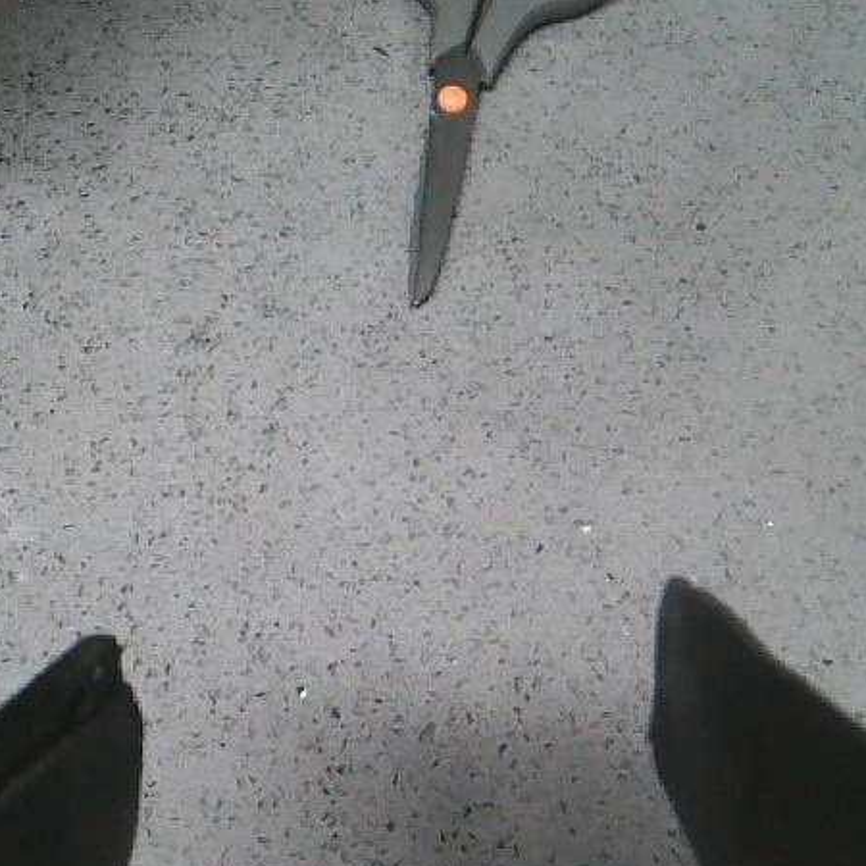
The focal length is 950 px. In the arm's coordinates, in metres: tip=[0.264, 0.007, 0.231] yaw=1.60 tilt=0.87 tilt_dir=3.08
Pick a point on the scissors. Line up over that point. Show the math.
Scissors: at (476, 31)
Spot straight below the gripper: (356, 827)
Offset right in the picture ≈ 0.043 m
Offset up in the picture ≈ 0.259 m
Picture right, in the arm's axes = (cos(yaw), sin(yaw)) = (cos(1.60), sin(1.60)) = (-0.029, 1.000)
Picture up, in the arm's axes = (-sin(yaw), cos(yaw)) = (-1.000, -0.029)
Move = offset right × picture right + offset up × picture up = 0.043 × (-0.029, 1.000) + 0.259 × (-1.000, -0.029) = (-0.260, 0.035) m
Goal = tip + move = (0.264, 0.007) + (-0.260, 0.035) = (0.004, 0.042) m
Length of the move = √((-0.260)² + 0.035²) = 0.262 m
Lined up before moving (within 0.02 m)? 0.262 ≥ 0.02, so no
